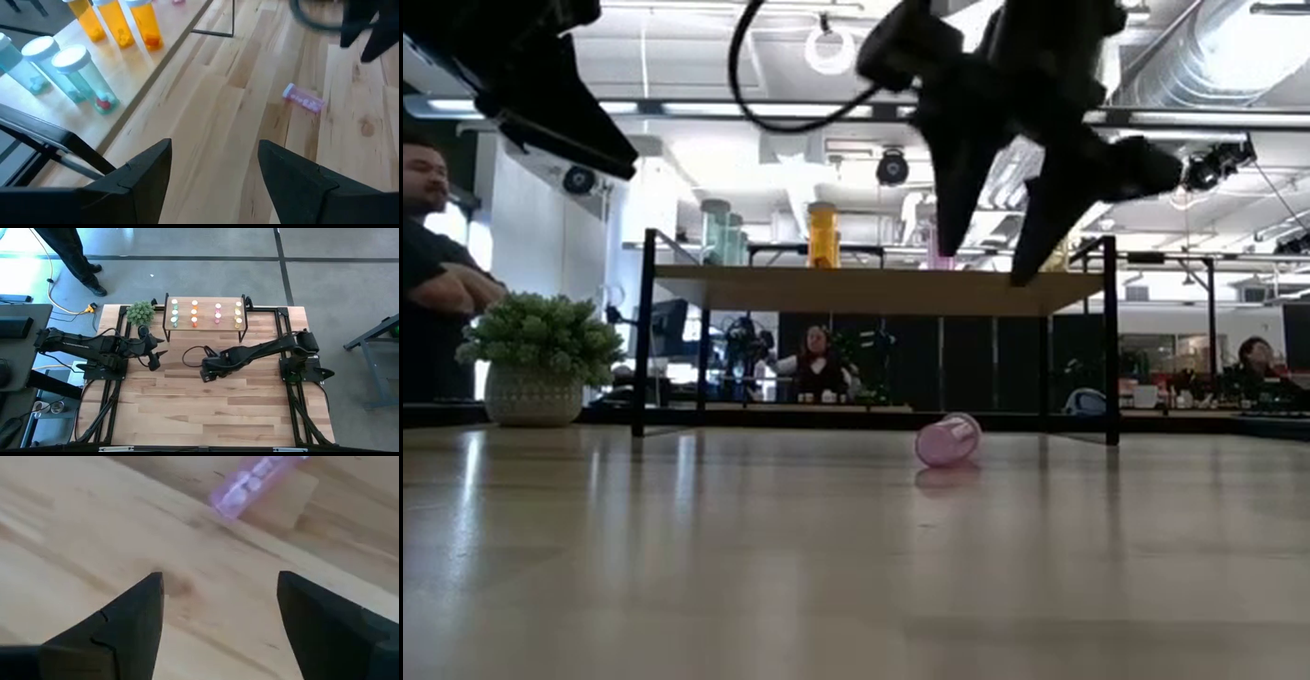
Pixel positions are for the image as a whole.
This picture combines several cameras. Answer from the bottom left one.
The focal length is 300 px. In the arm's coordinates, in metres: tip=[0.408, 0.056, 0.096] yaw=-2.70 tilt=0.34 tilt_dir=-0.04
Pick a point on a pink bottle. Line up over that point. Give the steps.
Pink bottle: pixel (259, 469)
Where the gripper would land: (255, 532)
Error right in the image ≈ 0.001 m
Error up in the image ≈ 0.042 m
Image right, in the arm's axes = (cos(yaw), sin(yaw)) = (cos(-2.70), sin(-2.70)) = (-0.904, -0.427)
Image up, in the arm's axes = (-sin(yaw), cos(yaw)) = (0.427, -0.904)
Move = error right × image right + error up × image up = 0.001 × (-0.904, -0.427) + 0.042 × (0.427, -0.904) = (0.017, -0.038) m
New position = tip + move = (0.408, 0.056) + (0.017, -0.038) = (0.425, 0.018) m
Distance to move = √(0.017² + (-0.038)²) = 0.042 m
Lined up to begin with (within 0.02 m)? 0.042 ≥ 0.02, so no
